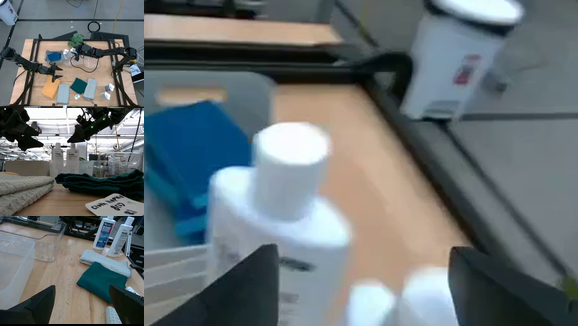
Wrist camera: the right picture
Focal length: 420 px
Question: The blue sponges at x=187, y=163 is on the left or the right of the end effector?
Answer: left

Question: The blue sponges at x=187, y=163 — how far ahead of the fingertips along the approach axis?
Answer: 7.6 in

